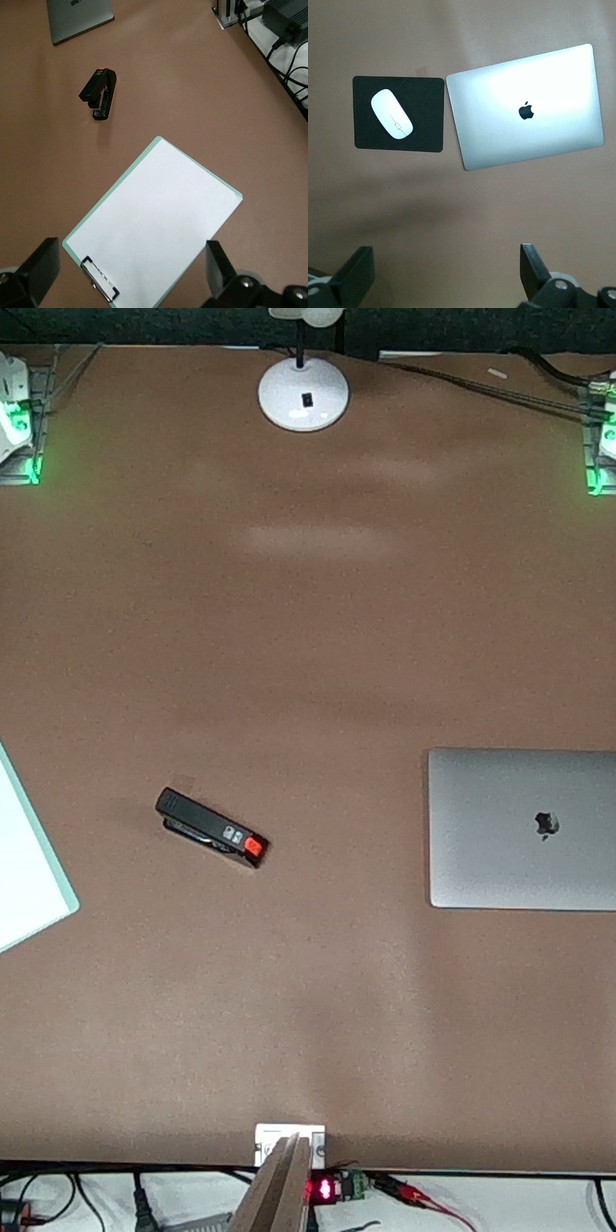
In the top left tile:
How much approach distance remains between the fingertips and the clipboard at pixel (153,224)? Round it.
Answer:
Approximately 31 centimeters.
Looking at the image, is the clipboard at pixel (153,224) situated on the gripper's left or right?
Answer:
Right.
